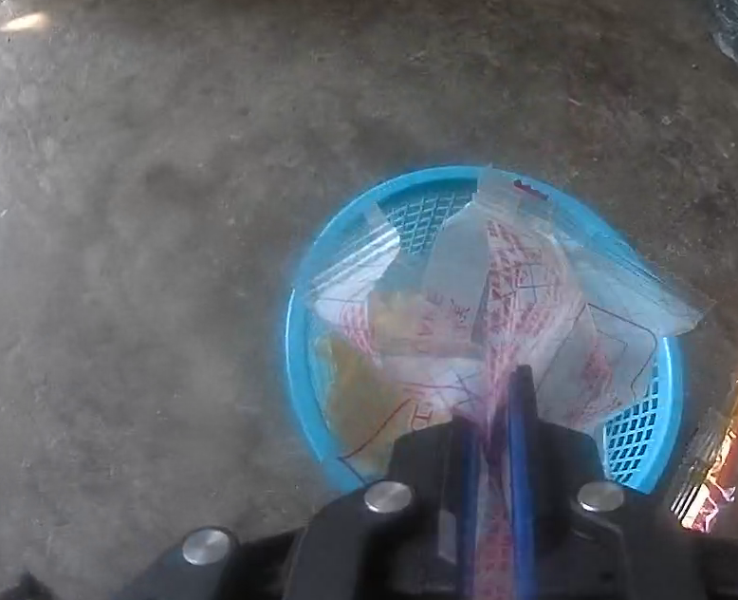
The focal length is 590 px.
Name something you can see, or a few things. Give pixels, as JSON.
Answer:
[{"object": "blue mesh trash basket", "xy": [640, 427]}]

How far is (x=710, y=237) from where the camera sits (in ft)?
2.24

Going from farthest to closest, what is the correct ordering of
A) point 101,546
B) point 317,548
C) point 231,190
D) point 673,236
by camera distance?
point 673,236, point 231,190, point 101,546, point 317,548

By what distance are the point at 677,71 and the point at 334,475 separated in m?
0.89

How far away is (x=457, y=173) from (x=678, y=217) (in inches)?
18.41

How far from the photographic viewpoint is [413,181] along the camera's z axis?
1.217ft

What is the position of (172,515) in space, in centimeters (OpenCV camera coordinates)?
(-17.6, 18.5, 46.1)

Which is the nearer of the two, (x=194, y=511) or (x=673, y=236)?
(x=194, y=511)

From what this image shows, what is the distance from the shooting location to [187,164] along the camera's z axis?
0.60 m

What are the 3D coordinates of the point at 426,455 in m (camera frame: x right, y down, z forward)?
(0.009, 0.026, 0.096)

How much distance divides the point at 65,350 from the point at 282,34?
467 millimetres

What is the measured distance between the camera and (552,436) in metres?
0.10

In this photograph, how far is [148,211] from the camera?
569 mm

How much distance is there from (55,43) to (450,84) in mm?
536

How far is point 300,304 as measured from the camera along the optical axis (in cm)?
32.5

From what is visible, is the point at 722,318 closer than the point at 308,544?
No

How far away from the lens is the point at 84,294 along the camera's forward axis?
0.52m

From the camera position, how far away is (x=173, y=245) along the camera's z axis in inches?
22.01
